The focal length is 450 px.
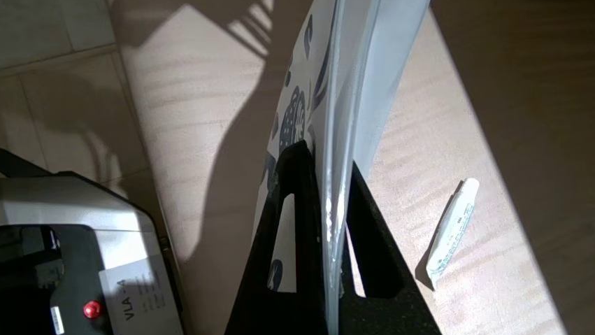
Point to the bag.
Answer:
[367,38]

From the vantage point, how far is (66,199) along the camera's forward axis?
699 millimetres

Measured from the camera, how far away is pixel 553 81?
33.6cm

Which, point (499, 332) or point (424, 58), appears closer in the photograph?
point (499, 332)

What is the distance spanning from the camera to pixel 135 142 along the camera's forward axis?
1.029 meters

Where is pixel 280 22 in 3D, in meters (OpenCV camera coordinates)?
(-0.011, -0.093, 0.288)

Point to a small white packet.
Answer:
(452, 233)

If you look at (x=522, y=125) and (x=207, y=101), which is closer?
(x=207, y=101)

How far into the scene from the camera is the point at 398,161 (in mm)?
285

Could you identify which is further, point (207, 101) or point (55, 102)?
point (55, 102)

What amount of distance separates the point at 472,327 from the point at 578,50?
0.753 feet

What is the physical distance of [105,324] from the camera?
67.4 cm

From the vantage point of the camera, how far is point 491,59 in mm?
326

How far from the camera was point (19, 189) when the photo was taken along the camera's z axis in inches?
27.11

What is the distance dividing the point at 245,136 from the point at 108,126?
2.829ft

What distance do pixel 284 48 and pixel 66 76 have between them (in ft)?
3.017

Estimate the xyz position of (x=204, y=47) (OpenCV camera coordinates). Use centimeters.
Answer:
(-5.7, -7.3, 27.0)

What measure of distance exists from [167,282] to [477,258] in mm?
558

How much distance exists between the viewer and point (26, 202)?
2.231 feet
